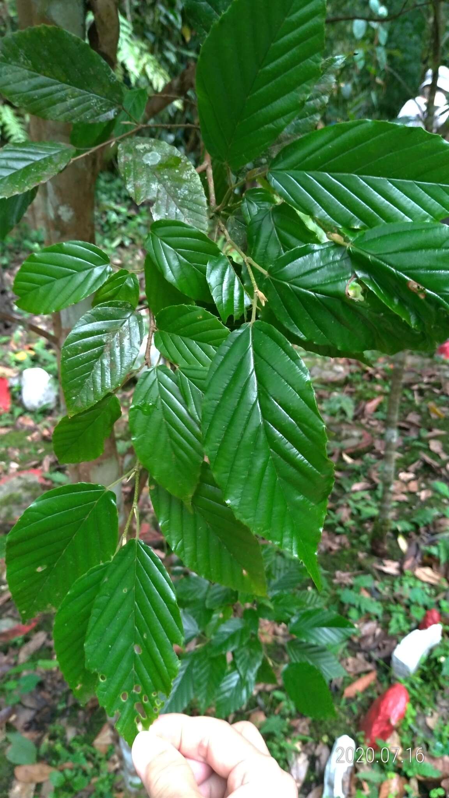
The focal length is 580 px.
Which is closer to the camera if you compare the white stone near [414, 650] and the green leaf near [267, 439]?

the green leaf

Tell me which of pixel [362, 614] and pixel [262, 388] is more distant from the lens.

pixel [362, 614]

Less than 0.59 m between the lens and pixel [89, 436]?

yes

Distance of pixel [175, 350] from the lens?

approximately 0.355 m

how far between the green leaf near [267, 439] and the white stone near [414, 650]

approximately 0.731 m

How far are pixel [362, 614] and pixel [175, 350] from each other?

approximately 0.786 m

